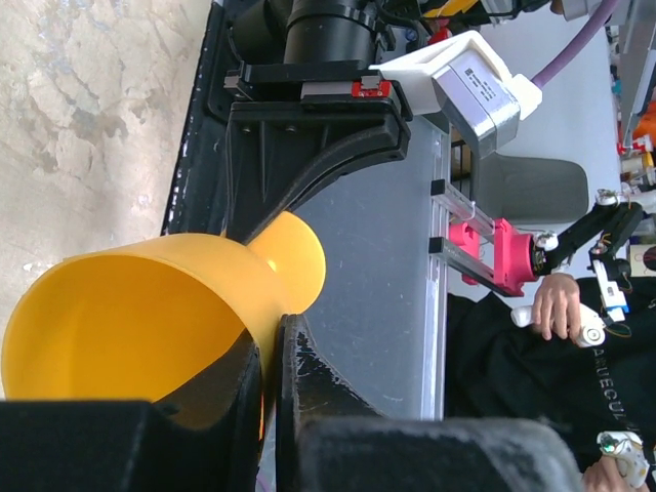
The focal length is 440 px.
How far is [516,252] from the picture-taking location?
994 millimetres

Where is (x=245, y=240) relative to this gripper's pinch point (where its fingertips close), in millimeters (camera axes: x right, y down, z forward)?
(-35, -30, 121)

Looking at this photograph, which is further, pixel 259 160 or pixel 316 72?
pixel 259 160

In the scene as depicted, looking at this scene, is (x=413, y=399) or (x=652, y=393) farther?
(x=652, y=393)

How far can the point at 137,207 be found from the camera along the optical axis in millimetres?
376

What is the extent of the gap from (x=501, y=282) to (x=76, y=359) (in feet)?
3.20

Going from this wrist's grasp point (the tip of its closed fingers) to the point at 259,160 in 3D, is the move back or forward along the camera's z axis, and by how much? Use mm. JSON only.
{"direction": "forward", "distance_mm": 116}

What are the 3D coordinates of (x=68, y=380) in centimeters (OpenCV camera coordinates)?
(-8.5, 4.4, 13.8)

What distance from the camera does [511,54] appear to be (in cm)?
276.1

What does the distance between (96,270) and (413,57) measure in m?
0.18

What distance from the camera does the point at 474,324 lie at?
984 mm

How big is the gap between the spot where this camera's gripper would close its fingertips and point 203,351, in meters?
0.04

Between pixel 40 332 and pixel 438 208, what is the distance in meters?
0.77

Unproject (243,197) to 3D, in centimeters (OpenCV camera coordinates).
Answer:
(-5.2, -3.0, 27.0)

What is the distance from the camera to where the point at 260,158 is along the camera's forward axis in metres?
0.26

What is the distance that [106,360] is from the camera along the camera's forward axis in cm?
14.9

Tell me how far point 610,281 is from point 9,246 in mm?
979

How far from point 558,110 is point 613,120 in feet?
0.89

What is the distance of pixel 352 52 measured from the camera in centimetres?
25.0

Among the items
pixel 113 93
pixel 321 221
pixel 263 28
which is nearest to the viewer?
pixel 113 93

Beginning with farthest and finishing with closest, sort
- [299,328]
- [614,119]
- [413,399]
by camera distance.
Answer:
[614,119]
[413,399]
[299,328]

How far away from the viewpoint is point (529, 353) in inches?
35.71

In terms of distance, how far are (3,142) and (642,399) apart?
3.270 ft

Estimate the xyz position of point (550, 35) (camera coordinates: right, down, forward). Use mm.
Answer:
(1312, -1242, 2661)

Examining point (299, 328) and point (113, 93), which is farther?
point (113, 93)

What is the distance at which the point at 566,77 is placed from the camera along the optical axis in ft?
8.26

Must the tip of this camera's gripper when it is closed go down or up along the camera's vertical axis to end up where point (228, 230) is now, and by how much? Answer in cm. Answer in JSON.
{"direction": "up", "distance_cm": 3.6}
